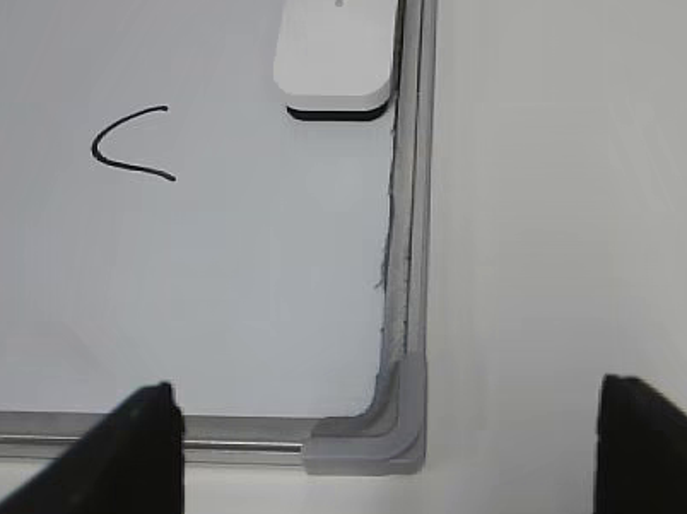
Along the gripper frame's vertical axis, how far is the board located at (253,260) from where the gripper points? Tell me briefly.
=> Move 92 millimetres down.
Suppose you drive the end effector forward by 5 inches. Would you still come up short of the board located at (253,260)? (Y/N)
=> Y
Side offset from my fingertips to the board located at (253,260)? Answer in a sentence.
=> The arm's lateral step to align the jaws with the board located at (253,260) is 58 millimetres to the left.
